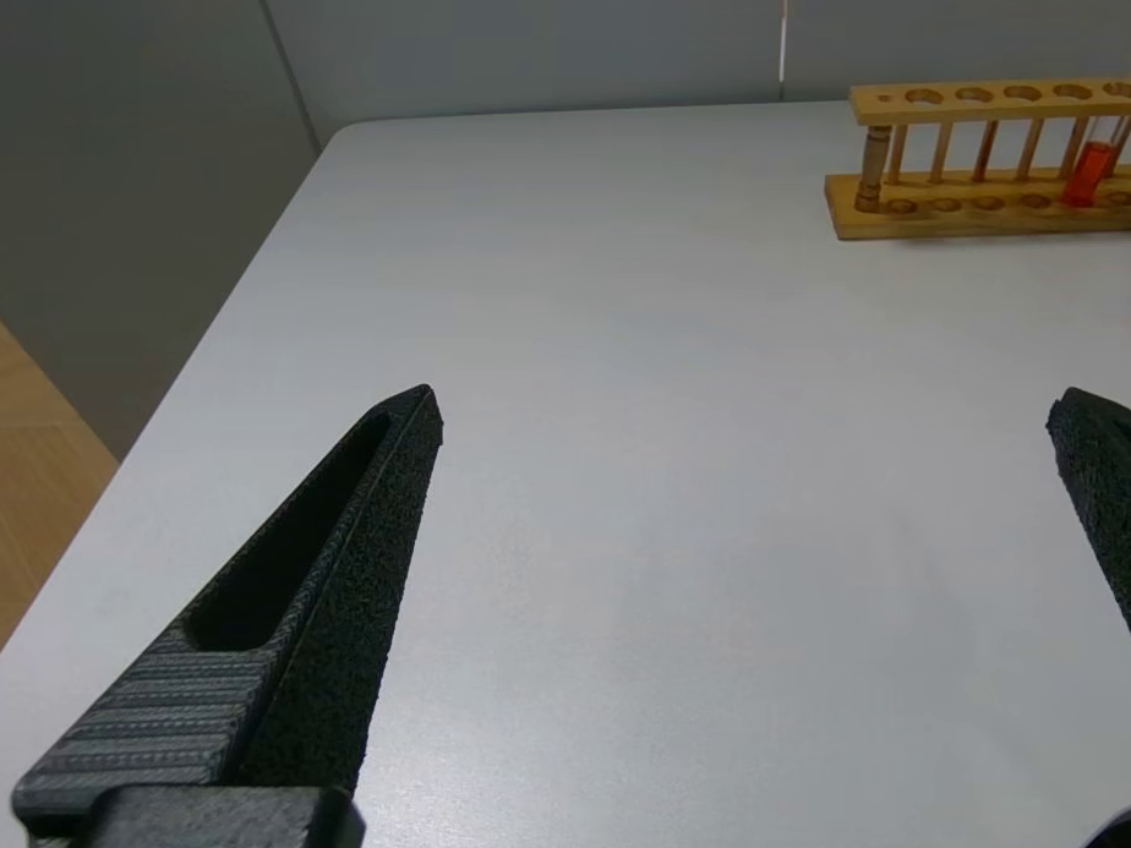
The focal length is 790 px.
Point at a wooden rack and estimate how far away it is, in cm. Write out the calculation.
Location: (985, 198)
Edge pixels: (1015, 79), (1020, 232)
Apparent span = sqrt((1020 - 1015)^2 + (232 - 79)^2) = 153 px
Real span ≈ 9.3 cm
Distance = focal length * real span / apparent span = 790 * 9.3 / 153 = 48.0 cm
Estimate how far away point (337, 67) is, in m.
0.66
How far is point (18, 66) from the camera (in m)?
0.64
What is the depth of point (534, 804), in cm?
27.5
